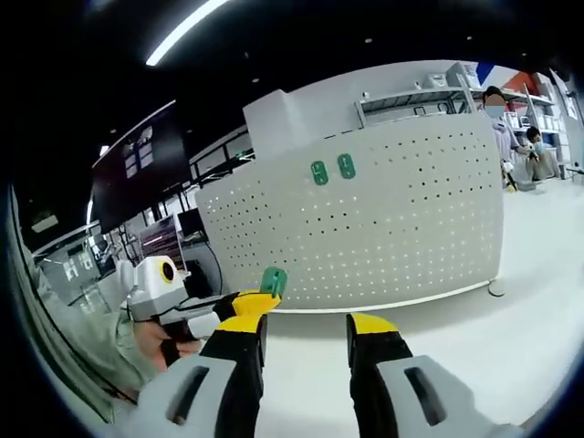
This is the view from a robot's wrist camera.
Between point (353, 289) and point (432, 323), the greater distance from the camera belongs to point (353, 289).
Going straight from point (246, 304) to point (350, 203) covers 0.25 metres.
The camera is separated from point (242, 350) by 0.06 metres.
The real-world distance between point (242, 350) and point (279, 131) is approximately 2.91 metres.
